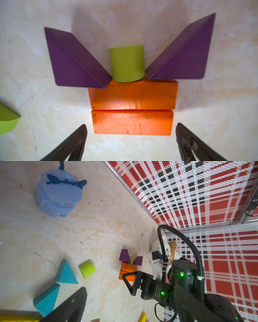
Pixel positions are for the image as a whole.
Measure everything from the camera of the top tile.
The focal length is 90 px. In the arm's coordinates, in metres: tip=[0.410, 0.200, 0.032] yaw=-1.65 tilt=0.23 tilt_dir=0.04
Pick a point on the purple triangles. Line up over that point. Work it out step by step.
Purple triangles: at (72, 61)
Spot straight below the gripper: (130, 126)
Gap right in the image: about -0.043 m
Gap up in the image: about 0.068 m
Image right, in the arm's axes = (cos(yaw), sin(yaw)) = (cos(-1.65), sin(-1.65)) = (-0.079, -0.997)
Image up, in the arm's axes = (-sin(yaw), cos(yaw)) = (0.997, -0.079)
Move = gap right * image right + gap up * image up = -0.043 * (-0.079, -0.997) + 0.068 * (0.997, -0.079) = (0.071, 0.037) m
New position = tip + move = (0.410, 0.200) + (0.071, 0.037) = (0.481, 0.237) m
Distance to move = sqrt(0.071^2 + 0.037^2) = 0.080 m
Already lined up (within 0.02 m)? 0.080 >= 0.02, so no
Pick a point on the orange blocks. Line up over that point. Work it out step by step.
Orange blocks: at (132, 97)
Spot straight below the gripper: (130, 126)
Gap right in the image: about 0.002 m
Gap up in the image: about 0.033 m
Image right, in the arm's axes = (cos(yaw), sin(yaw)) = (cos(-1.65), sin(-1.65)) = (-0.079, -0.997)
Image up, in the arm's axes = (-sin(yaw), cos(yaw)) = (0.997, -0.079)
Move = gap right * image right + gap up * image up = 0.002 * (-0.079, -0.997) + 0.033 * (0.997, -0.079) = (0.033, -0.005) m
New position = tip + move = (0.410, 0.200) + (0.033, -0.005) = (0.443, 0.195) m
Distance to move = sqrt(0.033^2 + (-0.005)^2) = 0.033 m
Already lined up (within 0.02 m)? 0.033 >= 0.02, so no
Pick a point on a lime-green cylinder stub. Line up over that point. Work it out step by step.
Lime-green cylinder stub: at (126, 63)
Spot straight below the gripper: (130, 126)
Gap right in the image: about -0.003 m
Gap up in the image: about 0.065 m
Image right, in the arm's axes = (cos(yaw), sin(yaw)) = (cos(-1.65), sin(-1.65)) = (-0.079, -0.997)
Image up, in the arm's axes = (-sin(yaw), cos(yaw)) = (0.997, -0.079)
Move = gap right * image right + gap up * image up = -0.003 * (-0.079, -0.997) + 0.065 * (0.997, -0.079) = (0.065, -0.002) m
New position = tip + move = (0.410, 0.200) + (0.065, -0.002) = (0.475, 0.198) m
Distance to move = sqrt(0.065^2 + (-0.002)^2) = 0.065 m
Already lined up (within 0.02 m)? 0.065 >= 0.02, so no
